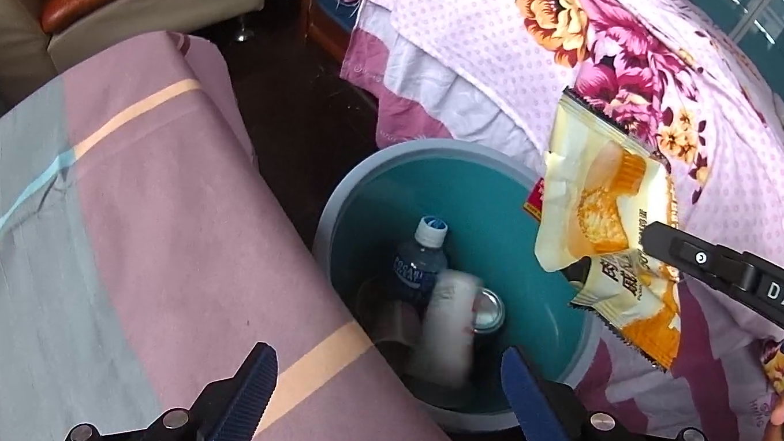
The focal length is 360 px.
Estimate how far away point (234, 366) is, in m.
0.14
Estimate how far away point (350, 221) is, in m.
0.27
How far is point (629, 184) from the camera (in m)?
0.15
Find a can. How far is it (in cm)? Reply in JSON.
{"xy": [488, 309], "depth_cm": 35.5}
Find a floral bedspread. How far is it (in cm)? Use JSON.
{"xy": [541, 15], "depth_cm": 26.9}
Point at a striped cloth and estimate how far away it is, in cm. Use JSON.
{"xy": [124, 253], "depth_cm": 14.8}
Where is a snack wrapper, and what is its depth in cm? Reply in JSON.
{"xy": [599, 228], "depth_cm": 15.4}
